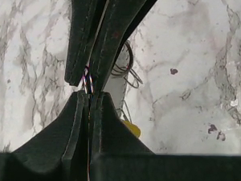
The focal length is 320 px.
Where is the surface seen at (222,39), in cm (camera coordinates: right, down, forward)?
(11.2, -5.7, 35.0)

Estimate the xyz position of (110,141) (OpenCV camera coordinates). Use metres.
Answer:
(-0.003, 0.014, 0.088)

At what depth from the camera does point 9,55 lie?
523 mm

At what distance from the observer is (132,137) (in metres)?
0.091

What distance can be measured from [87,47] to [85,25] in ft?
0.038

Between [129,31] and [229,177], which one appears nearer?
[229,177]

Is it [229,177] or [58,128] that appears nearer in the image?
[229,177]

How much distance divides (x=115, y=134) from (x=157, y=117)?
0.268 m

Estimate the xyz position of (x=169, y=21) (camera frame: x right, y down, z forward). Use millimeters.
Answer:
(61, -87, 391)

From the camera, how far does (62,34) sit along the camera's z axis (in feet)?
1.565

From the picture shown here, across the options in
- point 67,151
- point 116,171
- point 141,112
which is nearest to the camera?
point 116,171

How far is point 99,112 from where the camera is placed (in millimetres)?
113

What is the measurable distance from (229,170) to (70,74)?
0.380 feet

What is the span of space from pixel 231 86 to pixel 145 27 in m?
0.137

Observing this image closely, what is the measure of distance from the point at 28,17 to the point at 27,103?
0.164 meters

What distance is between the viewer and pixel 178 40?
0.375m

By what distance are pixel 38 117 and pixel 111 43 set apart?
339 millimetres

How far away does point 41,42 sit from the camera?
1.626 ft

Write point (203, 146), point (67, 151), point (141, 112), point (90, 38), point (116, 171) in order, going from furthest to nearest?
point (141, 112)
point (203, 146)
point (90, 38)
point (67, 151)
point (116, 171)

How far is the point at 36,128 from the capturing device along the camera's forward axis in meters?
0.437

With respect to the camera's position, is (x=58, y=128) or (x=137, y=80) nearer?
(x=58, y=128)

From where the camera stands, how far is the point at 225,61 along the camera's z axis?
0.339 m

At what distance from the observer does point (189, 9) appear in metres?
0.382
